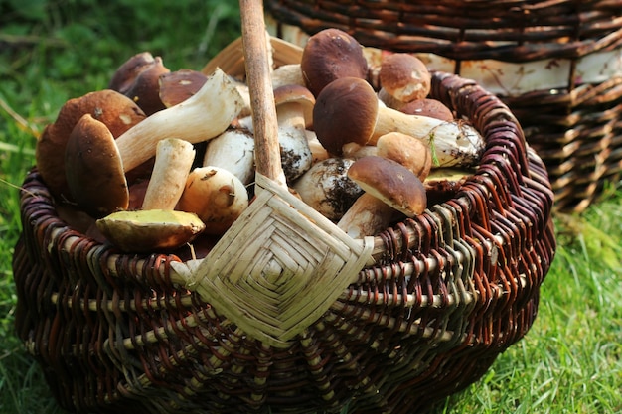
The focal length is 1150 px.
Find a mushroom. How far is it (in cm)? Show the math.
Position in the image: (375, 121)
Endpoints: (315, 105), (482, 149)
Size in pixels = sqrt((482 - 315)^2 + (149 - 105)^2) = 173 px
True size: about 12.6 cm
Distance = focal length * true size / size in pixels = 1150 * 12.6 / 173 = 83.8 cm
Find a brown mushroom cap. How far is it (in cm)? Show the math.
Position in the image: (68, 120)
Endpoints: (39, 169), (122, 94)
Size in pixels = sqrt((122 - 39)^2 + (169 - 94)^2) = 112 px
True size: about 8.2 cm
Distance = focal length * true size / size in pixels = 1150 * 8.2 / 112 = 84.2 cm
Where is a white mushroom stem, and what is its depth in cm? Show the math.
Position in the image: (184, 120)
Endpoints: (121, 154), (237, 91)
Size in pixels = sqrt((237 - 121)^2 + (154 - 91)^2) = 132 px
True size: about 9.7 cm
Distance = focal length * true size / size in pixels = 1150 * 9.7 / 132 = 84.5 cm
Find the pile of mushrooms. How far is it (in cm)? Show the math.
Position in the image: (207, 148)
Endpoints: (40, 168), (473, 128)
Size in pixels = sqrt((473 - 40)^2 + (168 - 128)^2) = 435 px
True size: about 31.8 cm
Distance = focal length * true size / size in pixels = 1150 * 31.8 / 435 = 84.1 cm
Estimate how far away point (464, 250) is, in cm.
76.4
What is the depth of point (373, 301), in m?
0.73
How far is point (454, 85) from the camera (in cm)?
93.0
